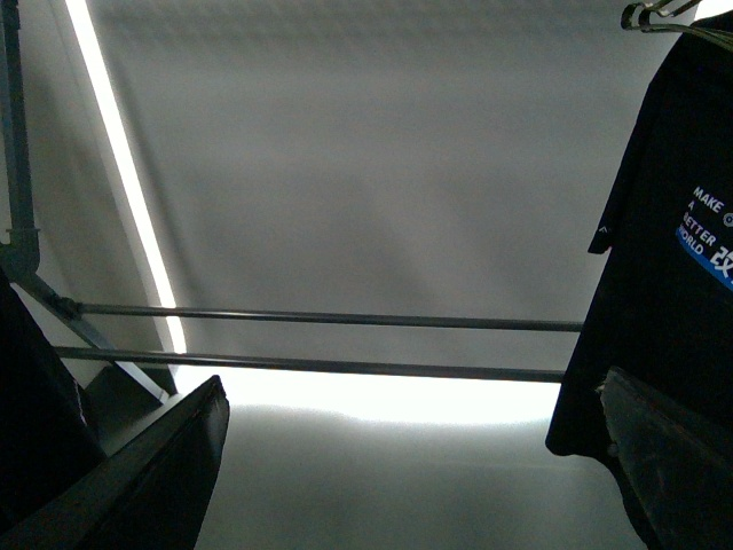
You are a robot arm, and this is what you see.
Identify the one closer to the camera: the point at (707,465) or the point at (607,210).
The closer one is the point at (707,465).

please estimate depth for the shirt at (675,229)
Use inches.
It's roughly 24.8 in from the lens.

Depth check: is the point at (633,29) in front of the point at (144,501) from the camera's point of view?
nope

What is the true 3D distance from the shirt at (675,229) to the point at (633,29), in inches?
Somewhere around 10.7 in.

Is the point at (672,105) more distant from the camera than 10 in?
yep

How far away from the viewer does the point at (628,232) sit, in inches?
Looks like 26.4 in.

Estimate how far from the lens the point at (680,188) is. Use inches.
Approximately 23.9 in.

Next, the distance between the point at (707,465) and the point at (144,501). Use inches.
Roughly 3.5 in.

